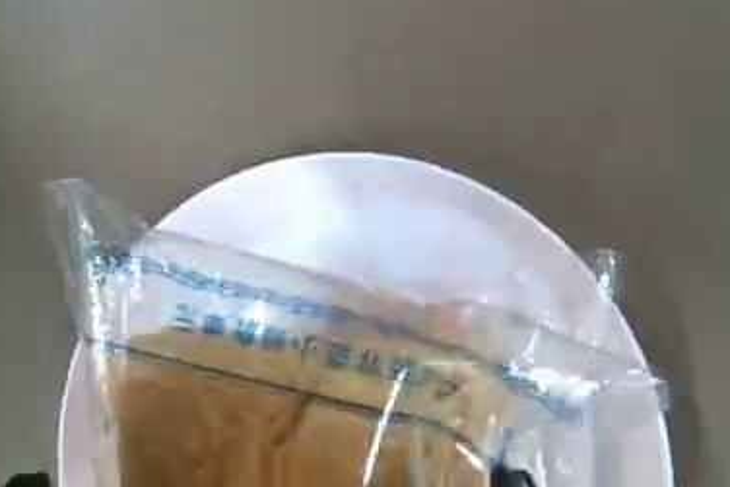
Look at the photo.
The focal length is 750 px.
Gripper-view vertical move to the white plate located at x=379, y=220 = Up
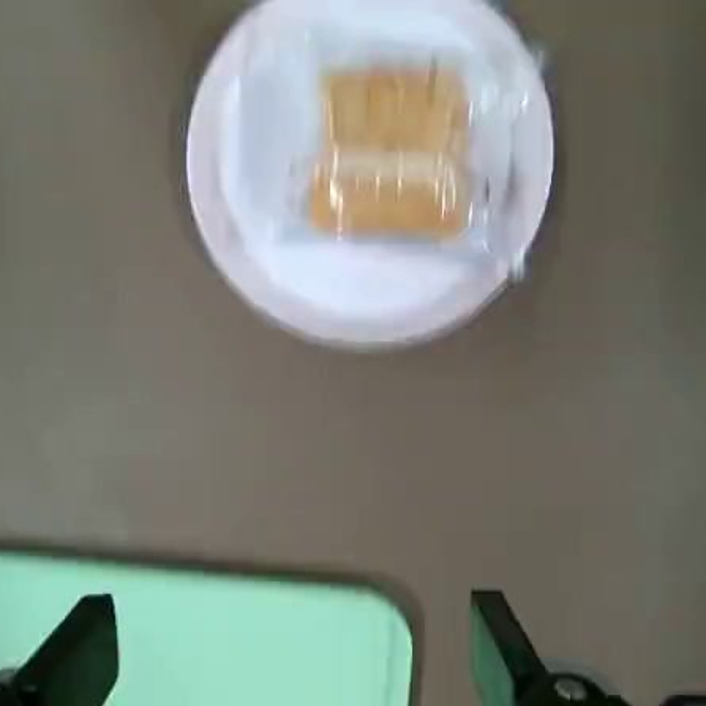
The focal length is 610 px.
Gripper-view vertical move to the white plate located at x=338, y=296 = Up
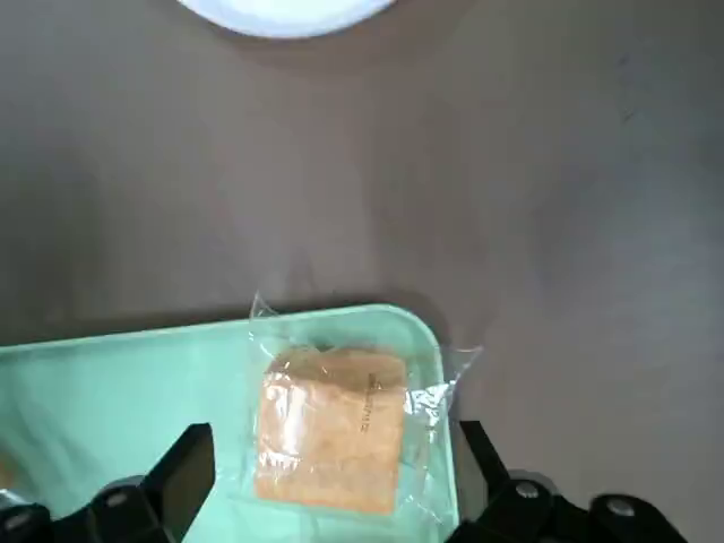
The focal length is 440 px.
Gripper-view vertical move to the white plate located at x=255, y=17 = Up
